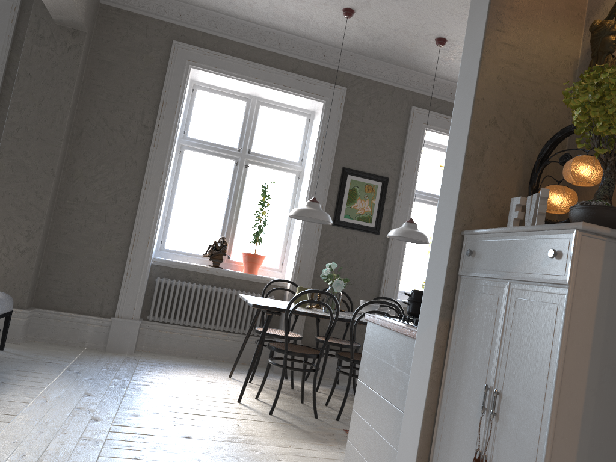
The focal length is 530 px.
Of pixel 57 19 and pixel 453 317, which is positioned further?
pixel 57 19

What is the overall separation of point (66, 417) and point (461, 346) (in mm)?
2267

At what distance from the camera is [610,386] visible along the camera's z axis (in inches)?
58.5

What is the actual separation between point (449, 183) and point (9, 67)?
438 cm

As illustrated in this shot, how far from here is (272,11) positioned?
192 inches

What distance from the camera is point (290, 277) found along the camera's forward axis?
5.39 meters

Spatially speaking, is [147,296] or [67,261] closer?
[67,261]

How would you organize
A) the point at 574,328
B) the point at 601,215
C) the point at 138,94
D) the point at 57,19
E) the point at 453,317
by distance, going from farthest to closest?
the point at 138,94
the point at 57,19
the point at 453,317
the point at 601,215
the point at 574,328

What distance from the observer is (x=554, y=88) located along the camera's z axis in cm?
224

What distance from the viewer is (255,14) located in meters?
4.98

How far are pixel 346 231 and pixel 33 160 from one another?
9.63 feet

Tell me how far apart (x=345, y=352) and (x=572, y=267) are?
300 centimetres

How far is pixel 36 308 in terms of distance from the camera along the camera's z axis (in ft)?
15.5

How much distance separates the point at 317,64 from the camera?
18.0 feet

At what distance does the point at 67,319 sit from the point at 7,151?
153 cm

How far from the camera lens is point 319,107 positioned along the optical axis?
18.6ft

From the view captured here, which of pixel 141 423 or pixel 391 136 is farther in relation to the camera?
pixel 391 136

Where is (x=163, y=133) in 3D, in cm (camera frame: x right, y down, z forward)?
(-158, -92, 504)

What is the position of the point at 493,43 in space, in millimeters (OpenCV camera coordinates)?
(662, -763, 2169)

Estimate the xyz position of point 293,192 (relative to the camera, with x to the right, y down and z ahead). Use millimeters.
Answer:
(-410, -414, 5780)

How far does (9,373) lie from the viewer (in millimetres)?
3585

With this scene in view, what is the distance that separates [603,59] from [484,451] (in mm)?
1559

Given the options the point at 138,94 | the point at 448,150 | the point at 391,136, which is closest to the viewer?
the point at 448,150
